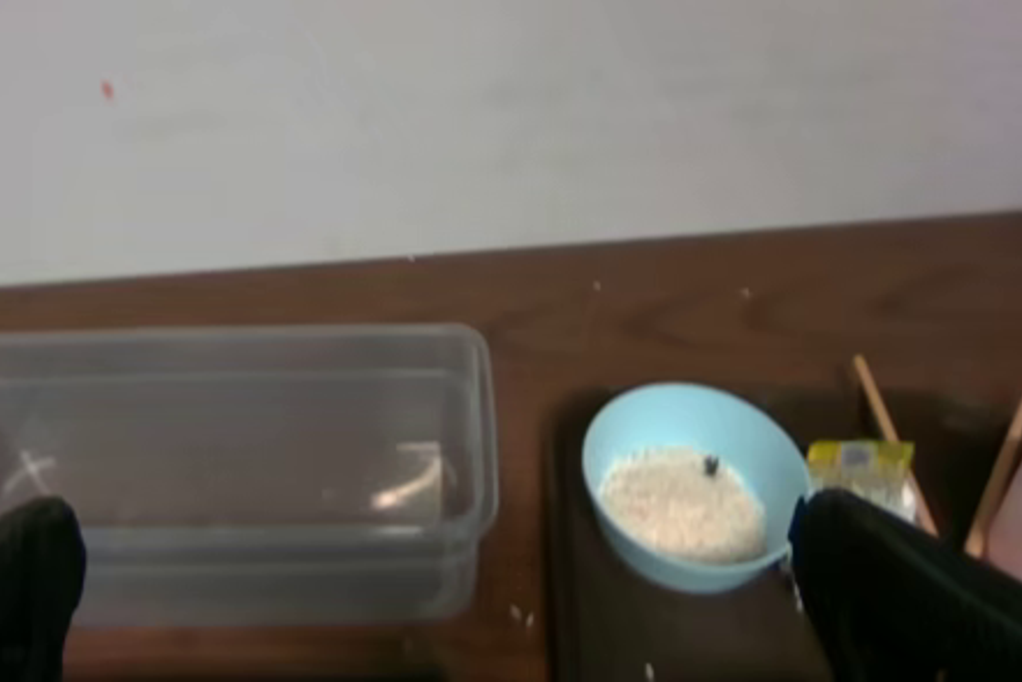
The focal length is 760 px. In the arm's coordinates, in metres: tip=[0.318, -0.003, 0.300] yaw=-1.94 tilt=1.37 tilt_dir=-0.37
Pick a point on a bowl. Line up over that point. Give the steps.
Bowl: at (657, 416)
Going straight down, the gripper lands: below the picture
Gap right in the picture ~ 0.131 m
Gap up in the picture ~ 0.251 m
Picture right, in the arm's axes = (cos(yaw), sin(yaw)) = (cos(-1.94), sin(-1.94)) = (-0.361, -0.933)
Picture up, in the arm's axes = (-sin(yaw), cos(yaw)) = (0.933, -0.361)
Move = gap right * picture right + gap up * picture up = 0.131 * (-0.361, -0.933) + 0.251 * (0.933, -0.361) = (0.187, -0.213) m
New position = tip + move = (0.318, -0.003) + (0.187, -0.213) = (0.505, -0.216) m
Length of the move = sqrt(0.187**2 + (-0.213)**2) = 0.283 m
Already lined up (within 0.02 m)? 0.283 >= 0.02, so no
